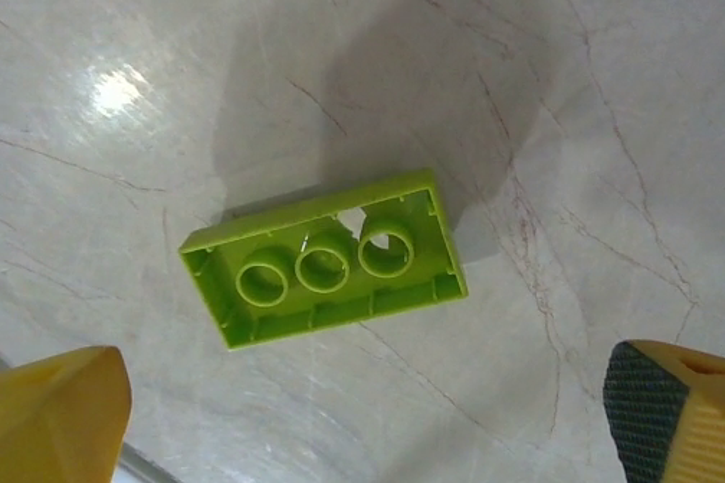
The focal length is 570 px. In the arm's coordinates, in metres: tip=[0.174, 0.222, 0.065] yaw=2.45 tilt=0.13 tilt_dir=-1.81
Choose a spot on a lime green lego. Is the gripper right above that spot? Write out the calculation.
Lime green lego: at (281, 272)
Where the gripper would land: (376, 250)
Error right in the picture ≈ -0.023 m
Error up in the picture ≈ -0.006 m
Picture right, in the arm's axes = (cos(yaw), sin(yaw)) = (cos(2.45), sin(2.45)) = (-0.770, 0.638)
Picture up, in the arm's axes = (-sin(yaw), cos(yaw)) = (-0.638, -0.770)
Move = error right × picture right + error up × picture up = -0.023 × (-0.770, 0.638) + (-0.006) × (-0.638, -0.770) = (0.022, -0.010) m
New position = tip + move = (0.174, 0.222) + (0.022, -0.010) = (0.196, 0.212) m
Distance to move = √(0.022² + (-0.010)²) = 0.024 m
Lined up (within 0.02 m)? 0.024 ≥ 0.02, so no
